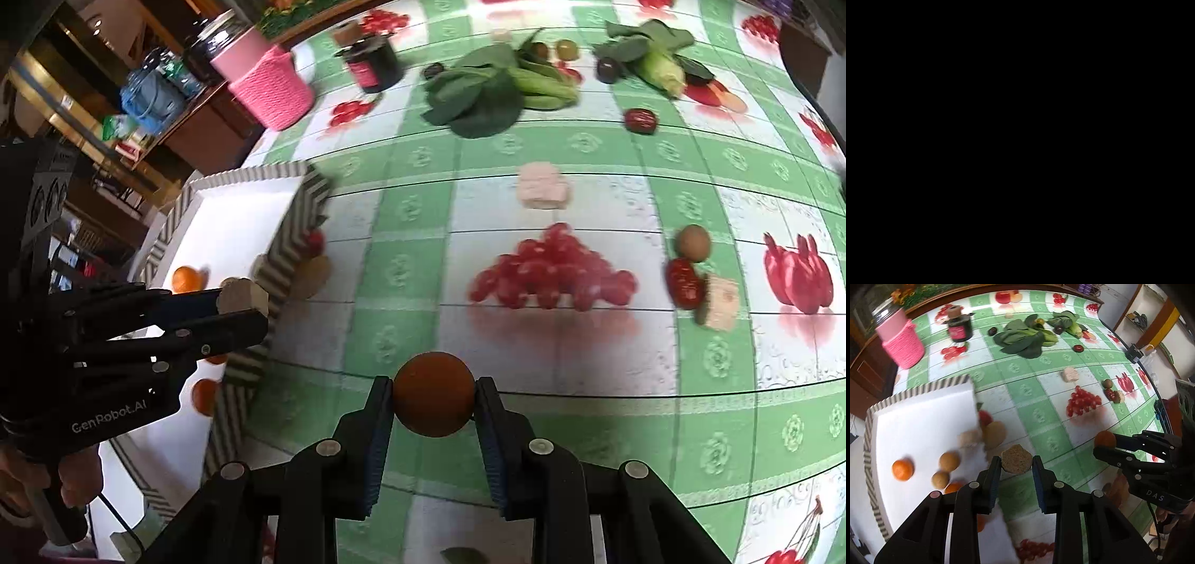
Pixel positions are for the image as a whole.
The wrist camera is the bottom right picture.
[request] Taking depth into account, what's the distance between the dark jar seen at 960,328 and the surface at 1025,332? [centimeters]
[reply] 13.9
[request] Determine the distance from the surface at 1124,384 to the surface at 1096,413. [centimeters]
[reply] 17.1
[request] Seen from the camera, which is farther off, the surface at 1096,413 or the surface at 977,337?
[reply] surface at 977,337
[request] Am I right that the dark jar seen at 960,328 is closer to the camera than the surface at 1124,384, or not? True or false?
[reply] True.
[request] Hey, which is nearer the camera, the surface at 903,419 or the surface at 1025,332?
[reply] surface at 903,419
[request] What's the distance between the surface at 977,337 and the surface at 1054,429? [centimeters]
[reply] 26.6
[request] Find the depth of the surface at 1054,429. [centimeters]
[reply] 19.7
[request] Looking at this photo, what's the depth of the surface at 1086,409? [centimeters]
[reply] 21.3
